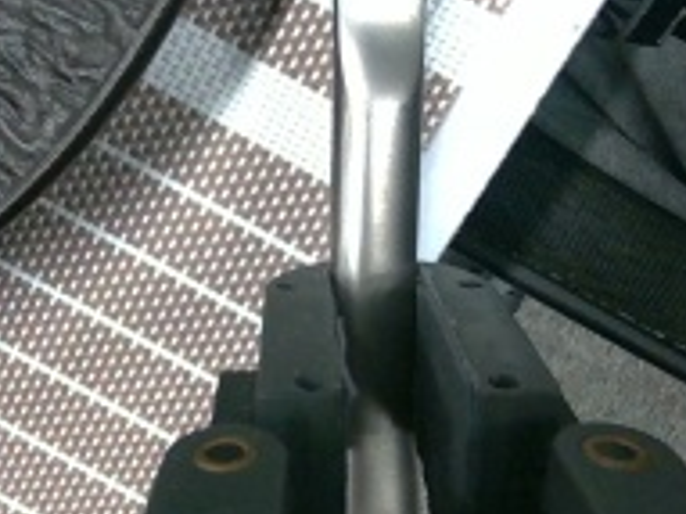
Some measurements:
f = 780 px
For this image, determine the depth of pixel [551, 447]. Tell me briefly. Relative to the camera, pixel [551, 447] sits at a depth of 7.0cm.
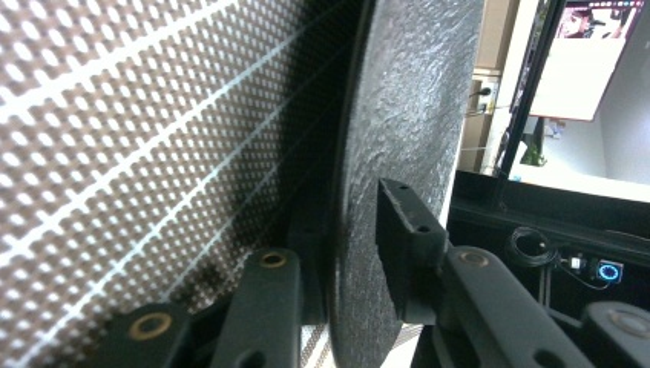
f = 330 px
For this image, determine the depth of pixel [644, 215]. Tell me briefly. Relative to the camera, pixel [644, 215] sits at a depth of 116.2cm.
